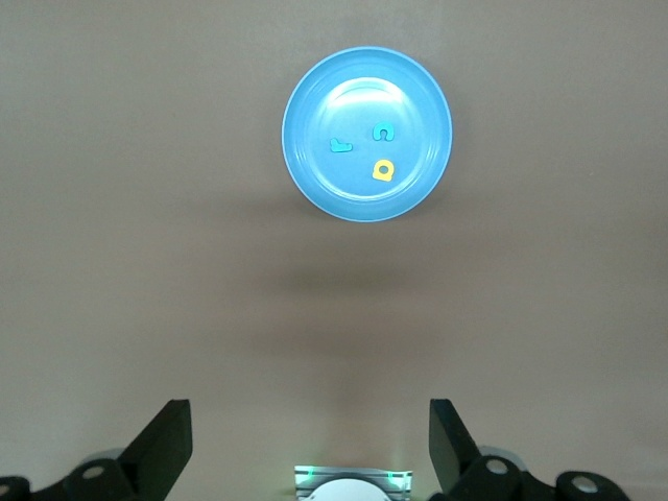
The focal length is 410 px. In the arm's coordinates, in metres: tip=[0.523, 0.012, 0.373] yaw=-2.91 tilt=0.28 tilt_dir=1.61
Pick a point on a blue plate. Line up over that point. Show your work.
Blue plate: pixel (367, 122)
Where the gripper would land: (344, 199)
Offset right in the picture ≈ 0.030 m
Offset up in the picture ≈ 0.091 m
Picture right, in the arm's axes = (cos(yaw), sin(yaw)) = (cos(-2.91), sin(-2.91)) = (-0.973, -0.230)
Picture up, in the arm's axes = (-sin(yaw), cos(yaw)) = (0.230, -0.973)
Move = offset right * picture right + offset up * picture up = 0.030 * (-0.973, -0.230) + 0.091 * (0.230, -0.973) = (-0.008, -0.095) m
Target = tip + move = (0.523, 0.012) + (-0.008, -0.095) = (0.515, -0.083) m
Distance to move = sqrt((-0.008)^2 + (-0.095)^2) = 0.095 m
Lined up to begin with (within 0.02 m)? 0.095 >= 0.02, so no
